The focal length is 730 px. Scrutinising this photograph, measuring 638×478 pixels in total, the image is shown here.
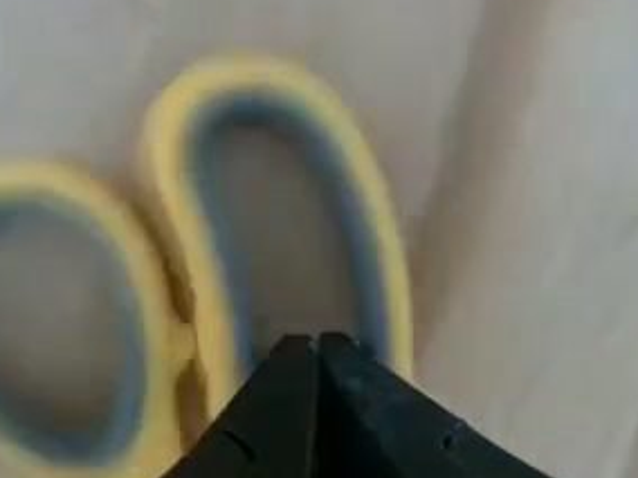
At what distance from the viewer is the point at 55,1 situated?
11.0 cm

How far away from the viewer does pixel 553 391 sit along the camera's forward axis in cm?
13.2

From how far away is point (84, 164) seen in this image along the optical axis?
113mm

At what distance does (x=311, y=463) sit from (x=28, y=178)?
0.064 m

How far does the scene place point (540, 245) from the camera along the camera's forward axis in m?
0.129

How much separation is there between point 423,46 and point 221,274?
50 mm

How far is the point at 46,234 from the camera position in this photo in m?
0.108

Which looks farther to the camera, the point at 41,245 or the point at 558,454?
the point at 558,454

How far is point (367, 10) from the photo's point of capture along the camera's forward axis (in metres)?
0.119

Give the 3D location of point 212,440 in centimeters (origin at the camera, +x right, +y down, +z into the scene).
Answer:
(-1.1, 2.0, 7.1)

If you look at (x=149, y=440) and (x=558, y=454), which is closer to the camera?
(x=149, y=440)

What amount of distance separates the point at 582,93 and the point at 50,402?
0.334 ft

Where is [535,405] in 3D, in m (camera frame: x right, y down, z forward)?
(0.037, 0.029, 0.131)

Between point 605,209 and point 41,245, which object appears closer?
point 41,245

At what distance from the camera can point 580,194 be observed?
0.423ft

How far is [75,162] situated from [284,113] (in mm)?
34

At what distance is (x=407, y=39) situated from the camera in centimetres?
12.1

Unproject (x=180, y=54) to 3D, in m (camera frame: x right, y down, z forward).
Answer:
(-0.022, -0.029, 0.114)

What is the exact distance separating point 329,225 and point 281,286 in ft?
0.041

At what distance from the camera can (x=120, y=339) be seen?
0.113 meters
